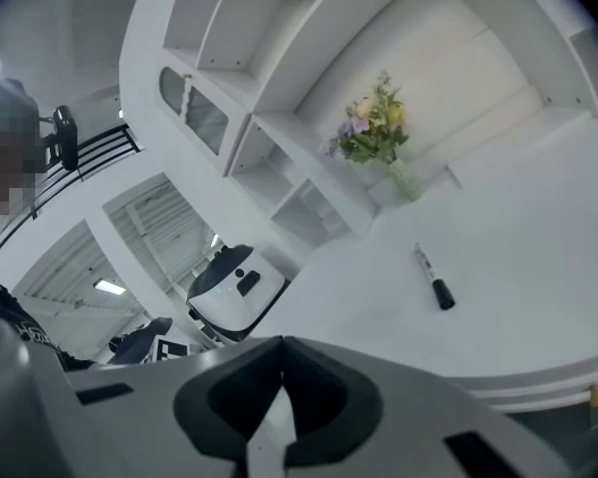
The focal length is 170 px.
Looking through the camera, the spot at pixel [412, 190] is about 0.439 m away.
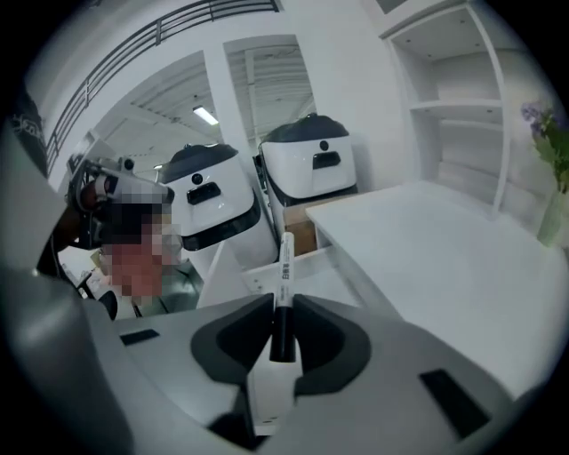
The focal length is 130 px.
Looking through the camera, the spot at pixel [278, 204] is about 0.799 m away.
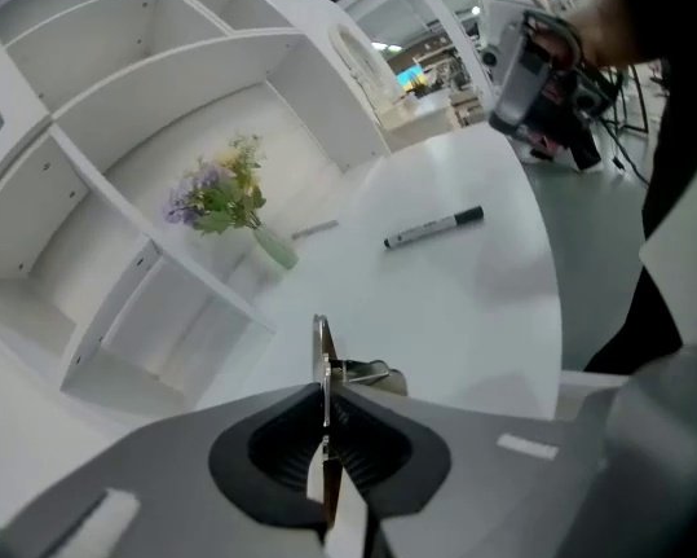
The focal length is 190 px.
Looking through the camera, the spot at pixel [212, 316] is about 0.435 m away.
